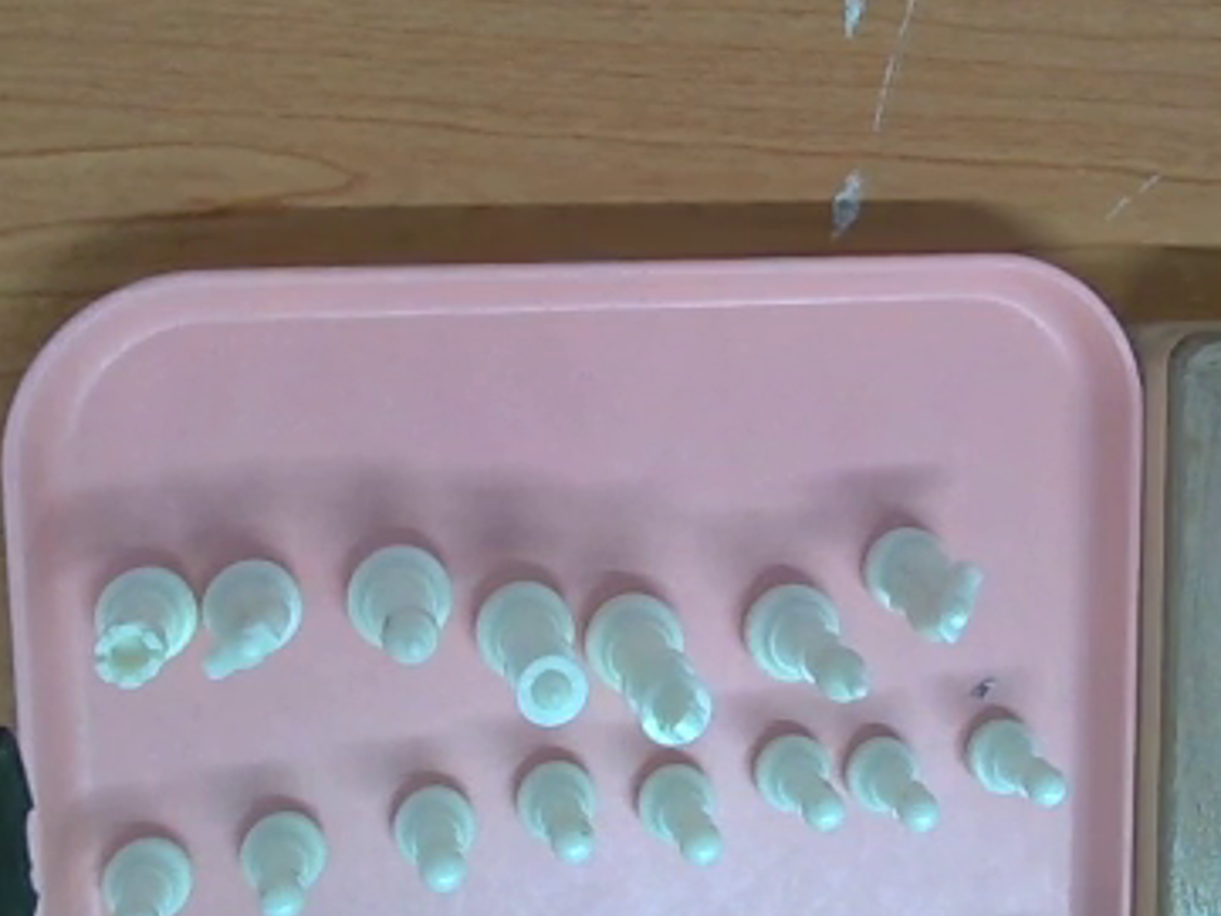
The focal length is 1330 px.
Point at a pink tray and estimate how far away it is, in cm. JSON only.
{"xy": [691, 430], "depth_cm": 26.5}
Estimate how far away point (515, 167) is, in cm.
25.5
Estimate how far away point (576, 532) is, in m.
0.26
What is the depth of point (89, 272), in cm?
24.0
